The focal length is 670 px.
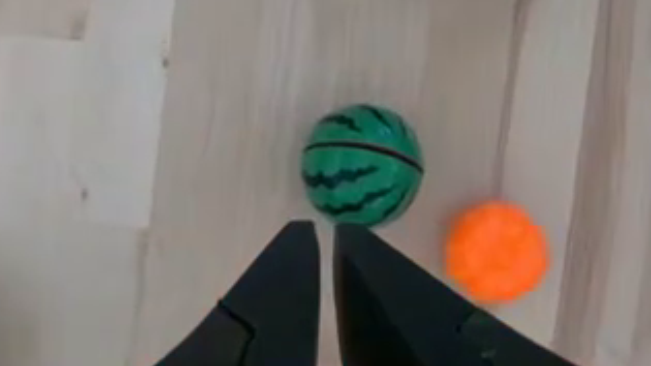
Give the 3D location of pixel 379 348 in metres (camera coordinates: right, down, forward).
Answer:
(0.006, 0.020, 0.082)

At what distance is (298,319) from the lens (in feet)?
0.242

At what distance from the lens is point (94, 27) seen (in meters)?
0.346

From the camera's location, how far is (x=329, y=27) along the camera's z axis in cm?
36.2

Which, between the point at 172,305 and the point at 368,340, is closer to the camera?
the point at 368,340

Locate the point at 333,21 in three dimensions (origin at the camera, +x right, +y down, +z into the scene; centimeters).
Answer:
(0.4, -8.8, 36.2)

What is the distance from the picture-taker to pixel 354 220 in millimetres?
325

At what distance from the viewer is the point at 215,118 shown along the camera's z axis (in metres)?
0.359

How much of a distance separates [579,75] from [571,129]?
3.0 cm

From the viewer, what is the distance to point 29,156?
0.347 meters

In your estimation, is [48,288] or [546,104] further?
[546,104]

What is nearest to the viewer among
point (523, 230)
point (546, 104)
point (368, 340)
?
point (368, 340)

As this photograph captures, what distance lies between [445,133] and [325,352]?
0.452ft

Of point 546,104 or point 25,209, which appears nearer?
point 25,209

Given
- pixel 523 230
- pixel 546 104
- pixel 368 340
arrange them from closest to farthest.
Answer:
1. pixel 368 340
2. pixel 523 230
3. pixel 546 104

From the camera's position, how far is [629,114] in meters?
0.387

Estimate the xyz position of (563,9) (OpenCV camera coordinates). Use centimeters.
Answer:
(13.1, -9.7, 37.7)

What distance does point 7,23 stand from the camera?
340 millimetres

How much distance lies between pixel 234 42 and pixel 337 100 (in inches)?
2.54

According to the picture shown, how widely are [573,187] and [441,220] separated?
0.077 m

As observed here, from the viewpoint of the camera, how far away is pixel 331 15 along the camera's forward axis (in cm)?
36.2

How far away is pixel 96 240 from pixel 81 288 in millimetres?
27

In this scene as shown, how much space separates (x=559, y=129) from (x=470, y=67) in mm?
61
